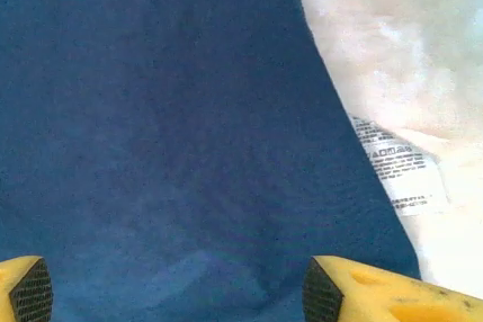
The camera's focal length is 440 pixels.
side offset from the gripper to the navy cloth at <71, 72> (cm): left by 6.8
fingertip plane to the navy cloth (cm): 20.3
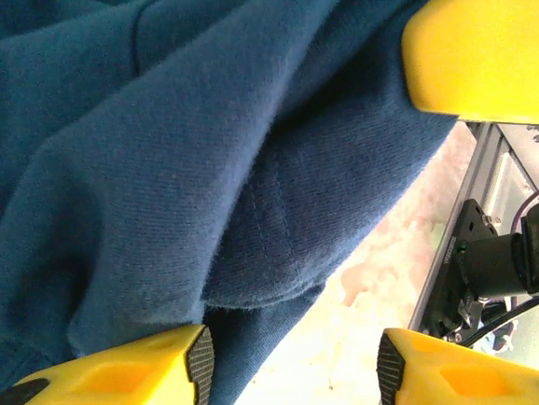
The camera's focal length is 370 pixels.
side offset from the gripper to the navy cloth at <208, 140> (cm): left by 1.6
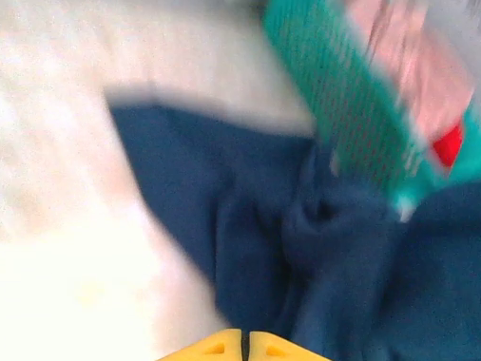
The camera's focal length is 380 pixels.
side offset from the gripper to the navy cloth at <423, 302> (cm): right by 10.0
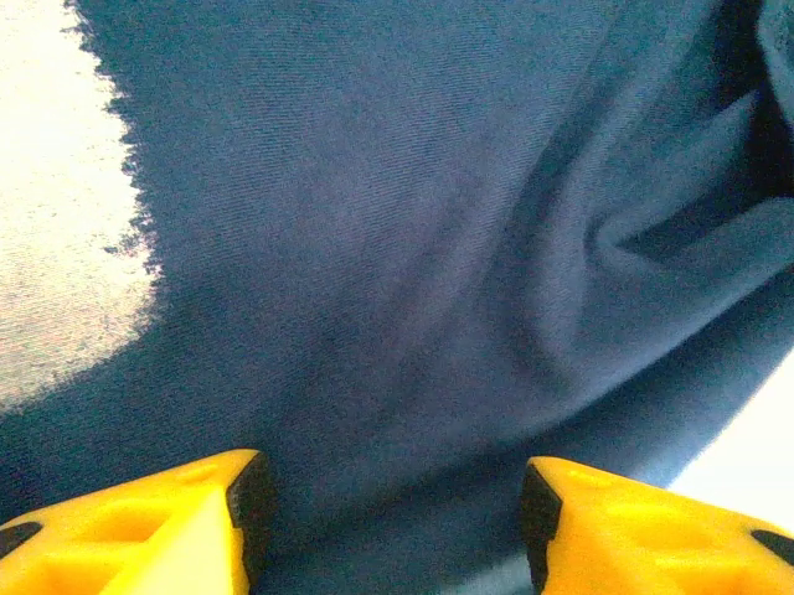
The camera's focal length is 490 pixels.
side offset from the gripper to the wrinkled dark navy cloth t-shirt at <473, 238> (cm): right by 1.9
